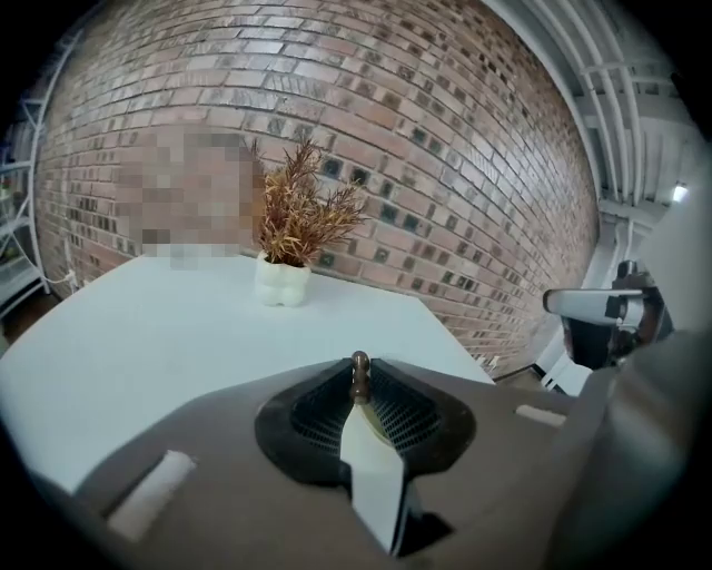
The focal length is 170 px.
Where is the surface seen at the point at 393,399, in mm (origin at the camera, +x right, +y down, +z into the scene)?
(18, 61, 75)

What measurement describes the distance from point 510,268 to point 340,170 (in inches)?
34.15

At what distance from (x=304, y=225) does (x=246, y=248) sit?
296mm

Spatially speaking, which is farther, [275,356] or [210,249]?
[210,249]

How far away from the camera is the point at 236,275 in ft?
1.05

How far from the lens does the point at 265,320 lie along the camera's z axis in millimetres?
247

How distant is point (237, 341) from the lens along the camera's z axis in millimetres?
191

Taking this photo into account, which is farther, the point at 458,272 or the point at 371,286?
the point at 458,272

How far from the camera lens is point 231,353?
17.1cm

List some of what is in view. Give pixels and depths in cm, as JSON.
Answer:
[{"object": "spoon", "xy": [359, 376], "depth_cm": 9.9}]

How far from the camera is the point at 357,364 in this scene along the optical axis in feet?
0.34

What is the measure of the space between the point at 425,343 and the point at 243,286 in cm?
40.6

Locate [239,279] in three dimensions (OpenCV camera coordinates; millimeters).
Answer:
(-248, -2, 311)

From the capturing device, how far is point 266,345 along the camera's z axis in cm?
20.6

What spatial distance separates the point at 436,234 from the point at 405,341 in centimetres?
36.3

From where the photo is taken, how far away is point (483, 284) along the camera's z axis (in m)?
0.65

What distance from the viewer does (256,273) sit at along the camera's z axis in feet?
0.85
